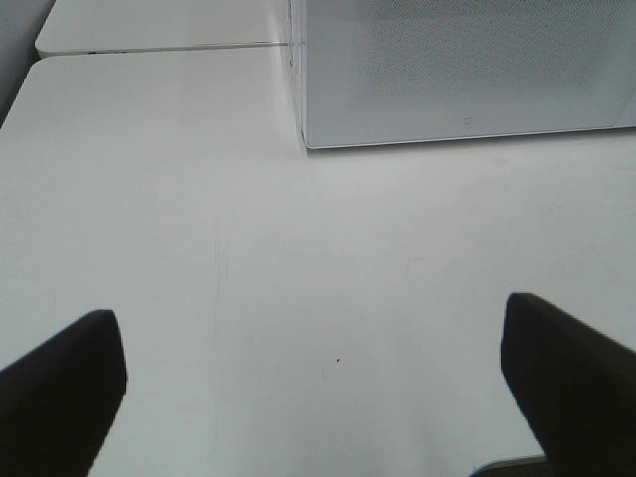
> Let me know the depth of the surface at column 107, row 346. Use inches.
4.4 inches
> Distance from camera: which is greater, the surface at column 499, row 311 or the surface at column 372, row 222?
The surface at column 372, row 222
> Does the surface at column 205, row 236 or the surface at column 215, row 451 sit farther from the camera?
The surface at column 205, row 236
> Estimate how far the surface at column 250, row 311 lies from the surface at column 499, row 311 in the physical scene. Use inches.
7.9 inches
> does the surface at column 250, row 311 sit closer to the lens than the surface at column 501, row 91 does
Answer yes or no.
Yes
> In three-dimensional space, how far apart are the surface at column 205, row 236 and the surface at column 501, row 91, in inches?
12.5 inches
